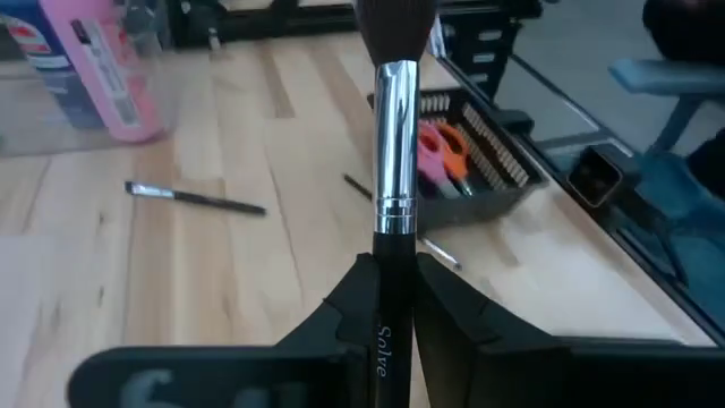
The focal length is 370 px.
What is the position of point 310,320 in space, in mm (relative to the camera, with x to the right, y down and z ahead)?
(-10, 20, 67)

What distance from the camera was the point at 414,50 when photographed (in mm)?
87

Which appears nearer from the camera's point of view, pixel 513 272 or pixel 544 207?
pixel 513 272

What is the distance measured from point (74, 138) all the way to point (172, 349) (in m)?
0.431

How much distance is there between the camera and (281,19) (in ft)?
1.823

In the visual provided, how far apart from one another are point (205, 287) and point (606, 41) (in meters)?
3.083

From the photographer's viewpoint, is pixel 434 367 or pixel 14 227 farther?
pixel 14 227

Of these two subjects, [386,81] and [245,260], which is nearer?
[386,81]

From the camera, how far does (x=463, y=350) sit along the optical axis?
65 mm

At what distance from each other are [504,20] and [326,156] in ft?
1.623

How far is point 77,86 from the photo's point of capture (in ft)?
1.088

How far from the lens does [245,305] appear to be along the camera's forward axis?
264 mm

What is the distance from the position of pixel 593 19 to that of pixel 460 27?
2795mm

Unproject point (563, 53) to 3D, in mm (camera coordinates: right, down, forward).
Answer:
(1278, -992, 2343)

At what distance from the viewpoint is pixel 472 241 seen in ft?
1.041

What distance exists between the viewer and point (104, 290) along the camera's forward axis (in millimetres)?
263

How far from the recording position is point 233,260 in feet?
0.949
